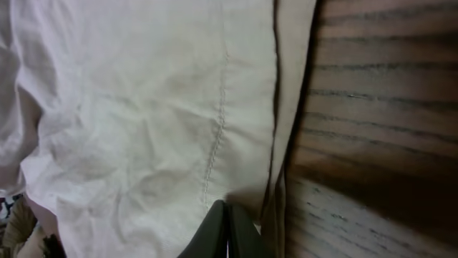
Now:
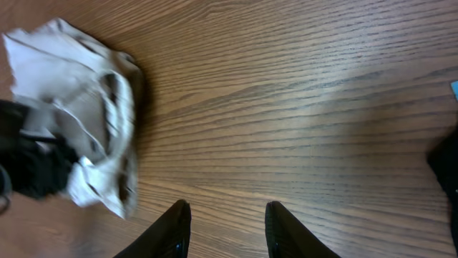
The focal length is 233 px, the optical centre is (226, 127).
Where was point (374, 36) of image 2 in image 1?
out of view
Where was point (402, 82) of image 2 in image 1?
out of view
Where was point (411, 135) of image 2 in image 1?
out of view
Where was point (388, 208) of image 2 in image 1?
out of view
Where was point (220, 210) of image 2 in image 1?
out of view
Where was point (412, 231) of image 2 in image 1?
out of view
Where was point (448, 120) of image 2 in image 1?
out of view
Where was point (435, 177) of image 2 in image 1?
out of view
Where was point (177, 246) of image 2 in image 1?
on the gripper
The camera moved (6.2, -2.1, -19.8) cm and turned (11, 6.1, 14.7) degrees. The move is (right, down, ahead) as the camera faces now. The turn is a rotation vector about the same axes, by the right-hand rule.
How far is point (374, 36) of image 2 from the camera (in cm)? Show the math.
Match in image 1: out of view, so can't triangulate
Depth ≈ 18.4 cm
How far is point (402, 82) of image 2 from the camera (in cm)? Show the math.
Match in image 1: out of view, so can't triangulate
Depth ≈ 18.1 cm
